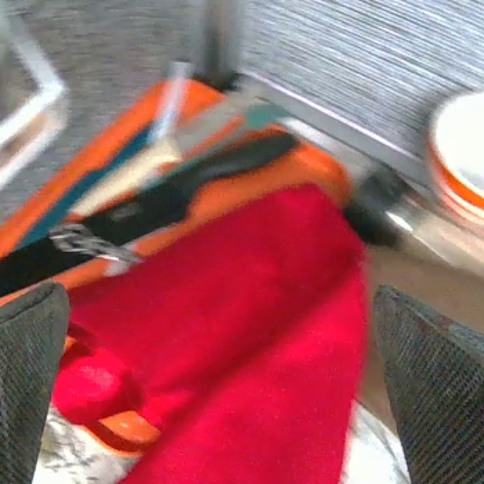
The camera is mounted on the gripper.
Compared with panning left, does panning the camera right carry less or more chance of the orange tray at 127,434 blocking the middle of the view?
less
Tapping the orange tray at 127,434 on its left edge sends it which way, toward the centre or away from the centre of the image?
toward the centre
